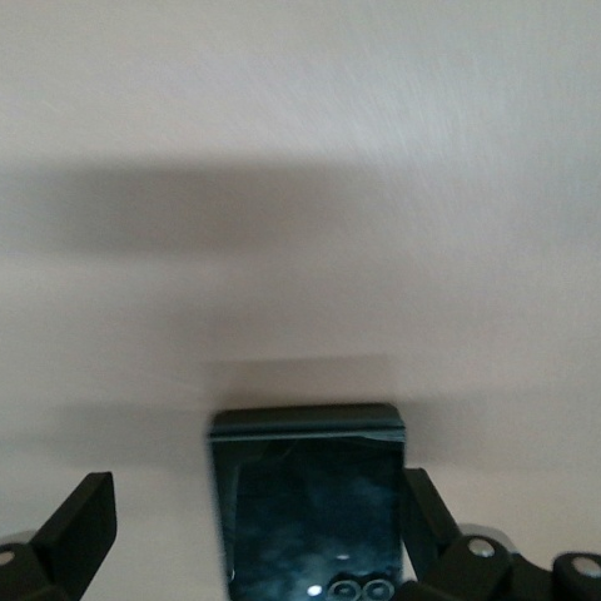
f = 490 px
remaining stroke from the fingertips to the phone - 1 centimetre
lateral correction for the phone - right
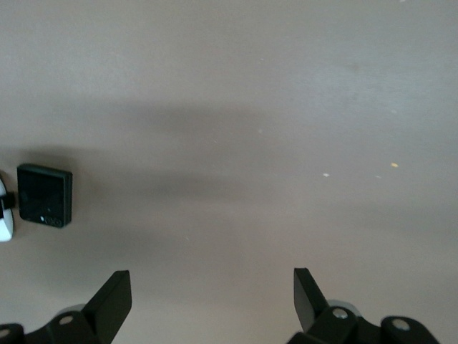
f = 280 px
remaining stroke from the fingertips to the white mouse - 25 centimetres
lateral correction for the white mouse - left
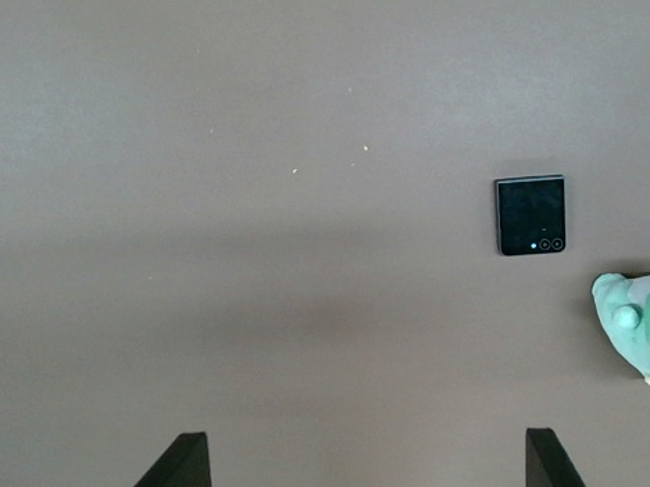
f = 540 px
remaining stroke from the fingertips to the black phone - 42 centimetres
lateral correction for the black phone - right
